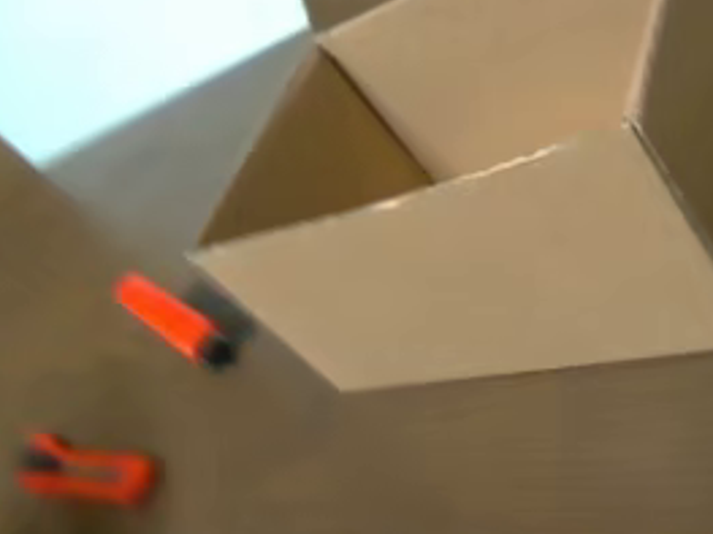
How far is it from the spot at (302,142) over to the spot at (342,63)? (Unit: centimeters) ~5.1 cm
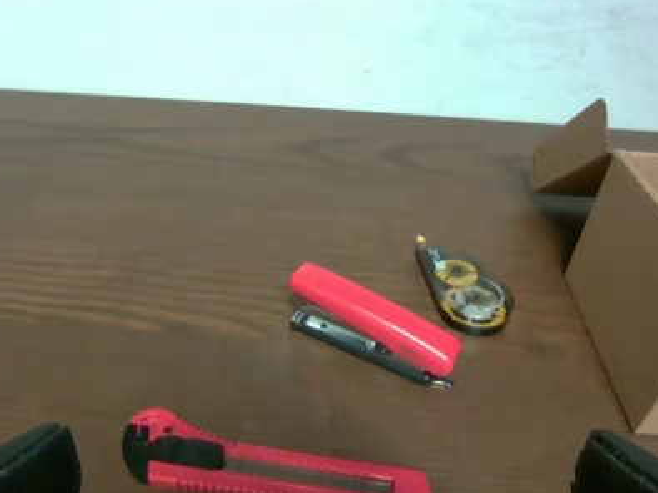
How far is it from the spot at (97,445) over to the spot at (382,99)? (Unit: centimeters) ~45.7 cm
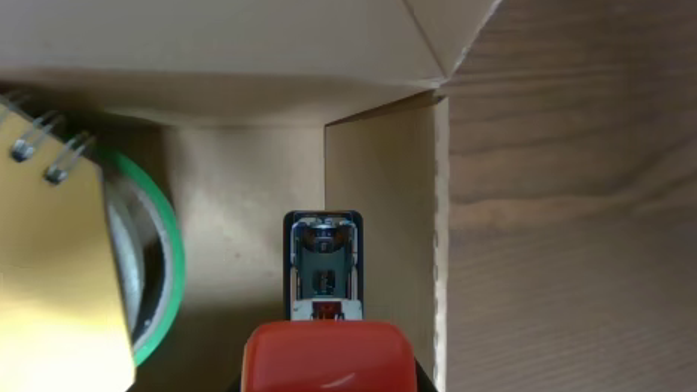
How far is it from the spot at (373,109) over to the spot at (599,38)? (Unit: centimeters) ~18.4 cm
